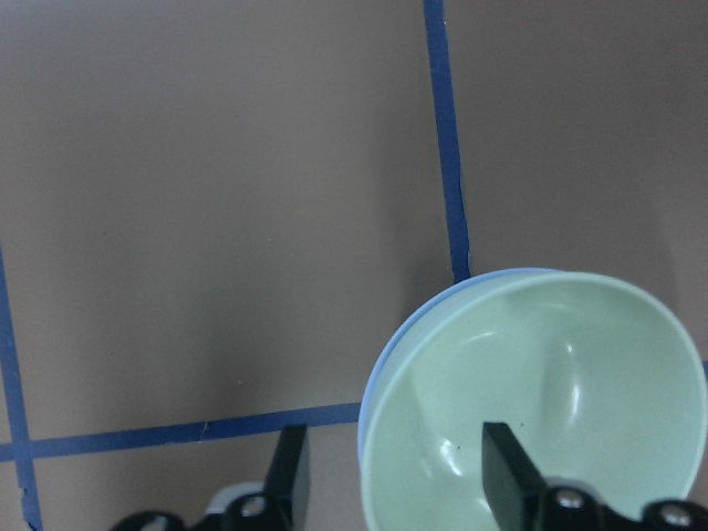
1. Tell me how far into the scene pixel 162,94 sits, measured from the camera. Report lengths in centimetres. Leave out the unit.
26.5
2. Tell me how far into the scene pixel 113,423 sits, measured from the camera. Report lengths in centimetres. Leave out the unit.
27.3
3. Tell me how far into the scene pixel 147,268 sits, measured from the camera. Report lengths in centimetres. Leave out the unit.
26.9
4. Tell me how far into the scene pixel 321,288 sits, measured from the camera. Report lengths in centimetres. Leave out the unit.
26.6
